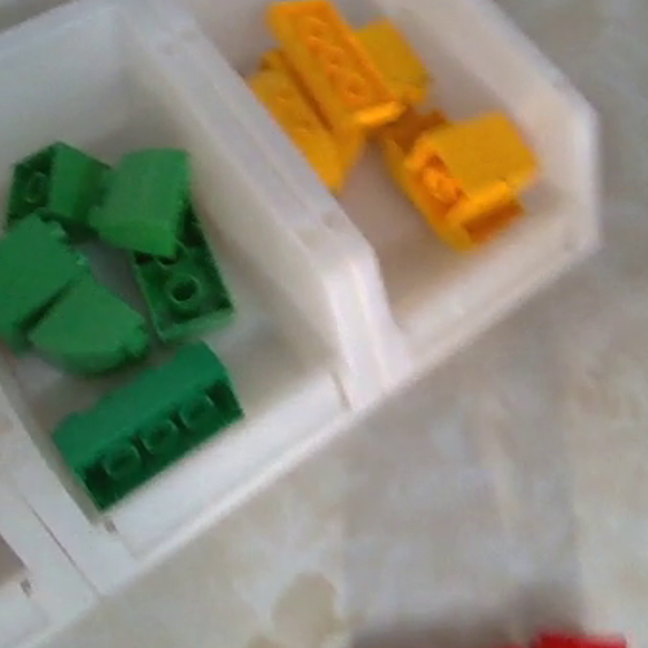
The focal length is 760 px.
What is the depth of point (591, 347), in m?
0.336
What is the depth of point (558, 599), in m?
0.294
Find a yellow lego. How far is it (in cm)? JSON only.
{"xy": [351, 92], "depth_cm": 32.4}
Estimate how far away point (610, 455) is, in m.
0.318
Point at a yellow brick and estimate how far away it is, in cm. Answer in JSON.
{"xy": [393, 54], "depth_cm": 34.1}
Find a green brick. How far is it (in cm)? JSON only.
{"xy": [150, 422], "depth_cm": 26.8}
